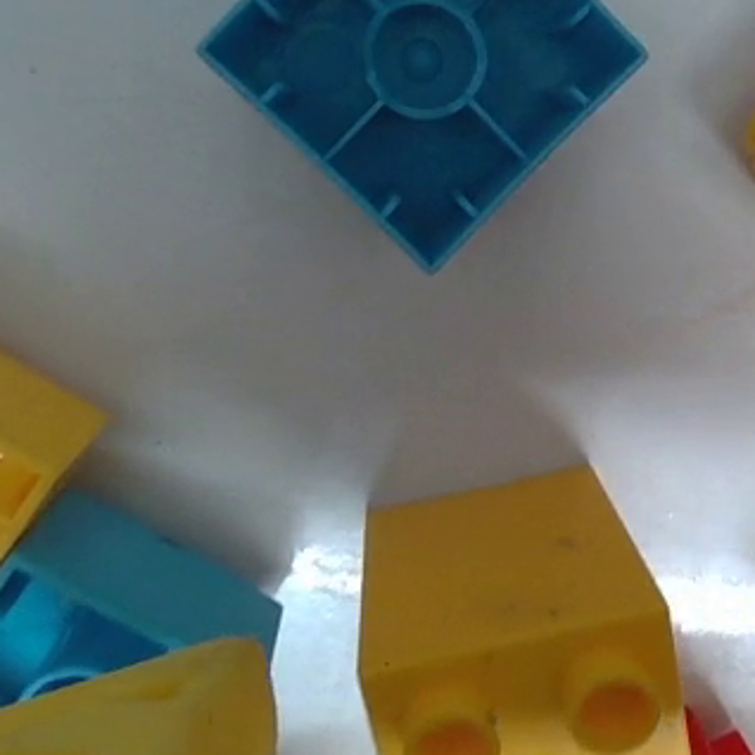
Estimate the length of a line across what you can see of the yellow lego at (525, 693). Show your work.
Actual span ≈ 3.1 cm
Edge pixels: (371, 724), (676, 663)
Apparent span = √((676 − 371)² + (724 − 663)²) = 311 px
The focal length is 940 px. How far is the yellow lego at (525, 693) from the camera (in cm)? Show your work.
Depth = focal length × actual span / apparent span = 940 × 3.1 / 311 = 9.4 cm
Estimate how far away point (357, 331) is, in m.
0.120
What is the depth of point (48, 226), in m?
0.113
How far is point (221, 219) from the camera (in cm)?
11.5
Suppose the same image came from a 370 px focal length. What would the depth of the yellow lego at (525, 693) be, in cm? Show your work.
Depth = focal length × actual span / apparent span = 370 × 3.1 / 311 = 3.7 cm
